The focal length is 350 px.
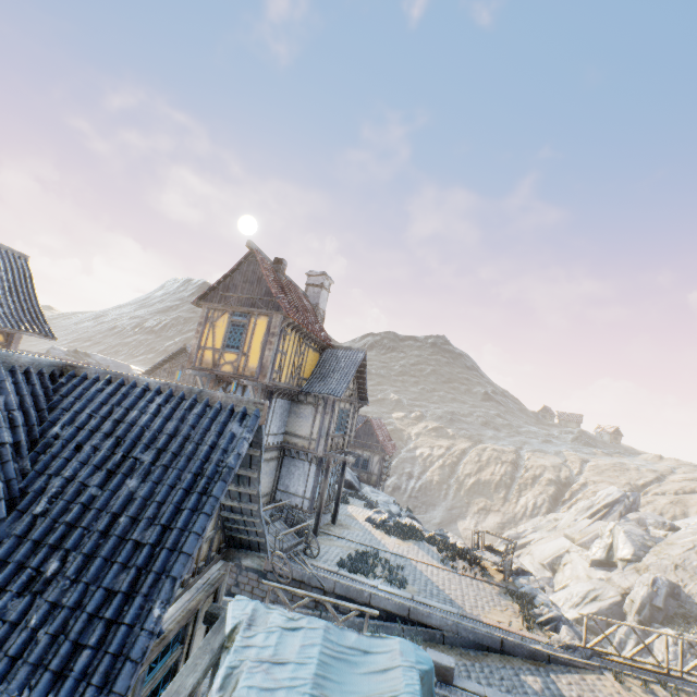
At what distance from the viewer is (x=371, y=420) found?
33.5 meters

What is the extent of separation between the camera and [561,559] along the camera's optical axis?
36594mm

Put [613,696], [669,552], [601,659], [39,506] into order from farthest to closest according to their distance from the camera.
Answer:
[669,552]
[601,659]
[613,696]
[39,506]

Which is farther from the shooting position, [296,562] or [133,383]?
[296,562]

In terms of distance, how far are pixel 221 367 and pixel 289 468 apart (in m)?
6.93

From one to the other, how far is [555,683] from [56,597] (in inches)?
551

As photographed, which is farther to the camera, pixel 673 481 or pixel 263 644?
pixel 673 481

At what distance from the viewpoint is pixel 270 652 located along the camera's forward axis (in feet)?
15.7

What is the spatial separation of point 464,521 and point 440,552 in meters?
36.3

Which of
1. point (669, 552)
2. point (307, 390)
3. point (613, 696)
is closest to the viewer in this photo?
point (613, 696)

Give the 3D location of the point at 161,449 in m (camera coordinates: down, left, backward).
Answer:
(1.23, 2.28, -4.25)

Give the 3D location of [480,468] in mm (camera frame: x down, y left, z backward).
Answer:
(21226, -23339, -61469)

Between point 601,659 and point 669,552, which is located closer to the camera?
point 601,659

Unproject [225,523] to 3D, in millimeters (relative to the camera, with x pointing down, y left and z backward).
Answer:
(3180, 2229, -6340)

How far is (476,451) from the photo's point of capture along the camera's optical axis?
220 ft

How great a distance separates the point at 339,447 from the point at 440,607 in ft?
29.3

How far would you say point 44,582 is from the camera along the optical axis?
3.18 meters

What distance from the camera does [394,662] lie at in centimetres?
511

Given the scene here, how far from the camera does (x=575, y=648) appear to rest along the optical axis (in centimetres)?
1165

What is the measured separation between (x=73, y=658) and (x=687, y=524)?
4726 centimetres

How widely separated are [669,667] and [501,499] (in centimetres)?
4624

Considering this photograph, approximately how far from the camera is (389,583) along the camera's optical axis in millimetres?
14172

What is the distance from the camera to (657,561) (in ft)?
96.4
